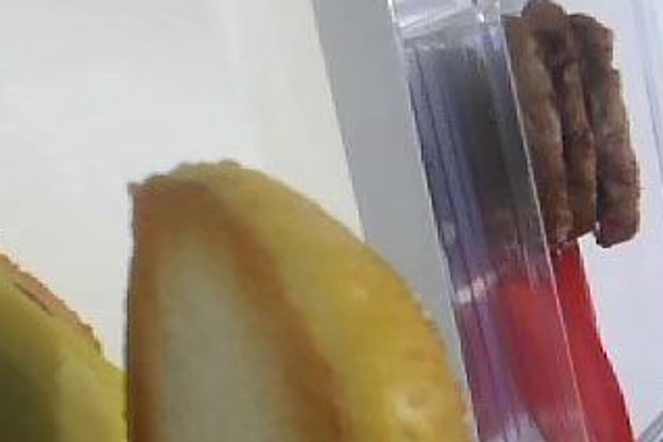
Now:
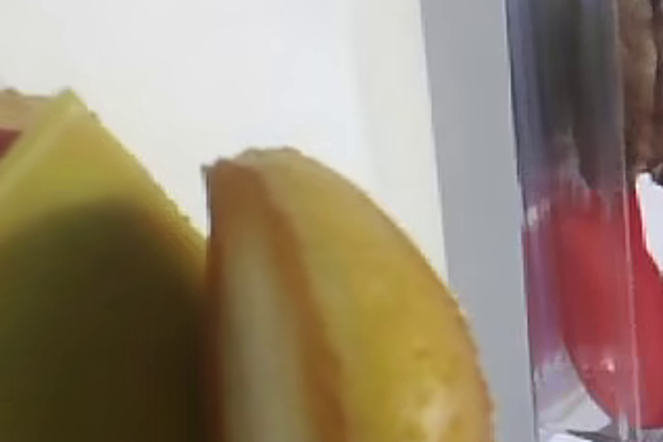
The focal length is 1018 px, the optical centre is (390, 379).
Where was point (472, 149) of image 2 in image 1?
[397, 228]
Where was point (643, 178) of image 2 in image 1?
[584, 240]
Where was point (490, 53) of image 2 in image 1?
[402, 139]
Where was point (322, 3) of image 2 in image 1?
[228, 110]
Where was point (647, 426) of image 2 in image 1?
out of view
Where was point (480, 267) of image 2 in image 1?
hidden
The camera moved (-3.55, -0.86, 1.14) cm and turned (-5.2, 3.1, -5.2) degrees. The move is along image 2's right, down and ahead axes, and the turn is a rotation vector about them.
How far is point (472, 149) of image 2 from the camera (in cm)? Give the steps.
In image 1: (397, 228)
Lens distortion: small
Corrected for the turn = (397, 228) rotated by (5.2, -3.1, 5.2) degrees = (360, 131)
Disparity in x = 360 - 472 = -112 px
Pixels from centre = 360 - 390 = -30 px
Depth = (focal length × move right - pixels from centre × move ahead) / disparity = (1018 × (-3.55) - (-30) × 1.14) / (-112) = (-3613.9 - (-34.2)) / (-112) = -3579.7 / (-112) = 32.0 cm
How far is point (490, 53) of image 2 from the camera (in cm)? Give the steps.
In image 1: (402, 139)
Lens distortion: small
Corrected for the turn = (402, 139) rotated by (5.2, -3.1, 5.2) degrees = (373, 39)
Disparity in x = 373 - 490 = -117 px
Pixels from centre = 373 - 390 = -17 px
Depth = (focal length × move right - pixels from centre × move ahead) / disparity = (1018 × (-3.55) - (-17) × 1.14) / (-117) = (-3613.9 - (-19.38)) / (-117) = -3594.52 / (-117) = 30.7 cm
